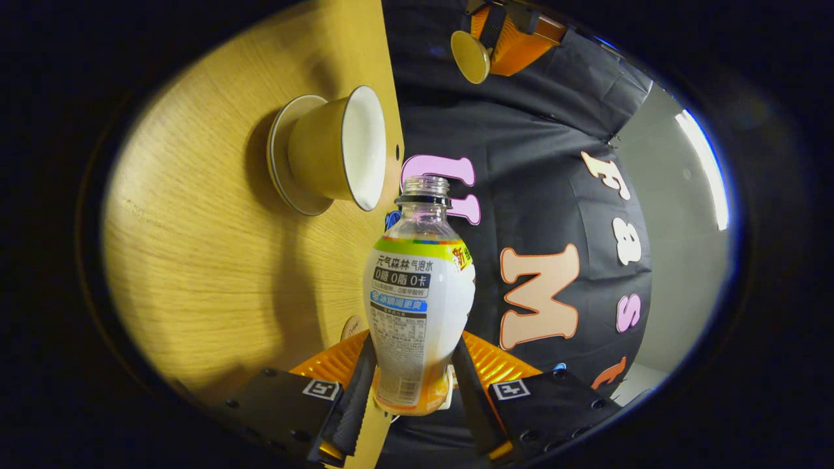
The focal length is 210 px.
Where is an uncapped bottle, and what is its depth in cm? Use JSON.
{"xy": [419, 292], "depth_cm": 9.2}
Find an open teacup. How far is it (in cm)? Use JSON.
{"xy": [335, 152], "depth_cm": 10.1}
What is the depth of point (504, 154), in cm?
78.0
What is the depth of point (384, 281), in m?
0.095
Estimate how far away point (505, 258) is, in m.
0.640
